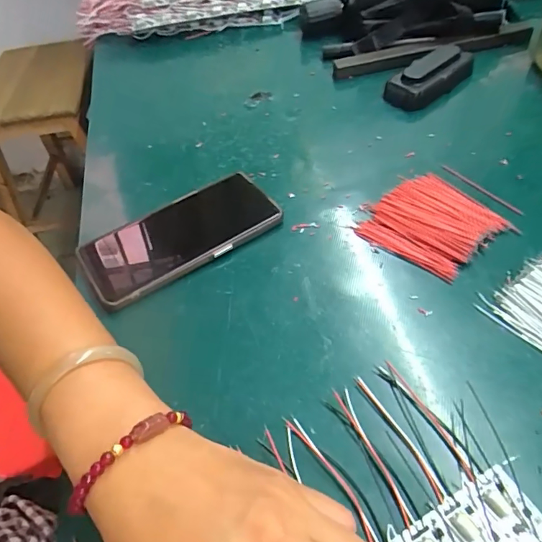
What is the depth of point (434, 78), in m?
0.467
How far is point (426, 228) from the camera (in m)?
0.356
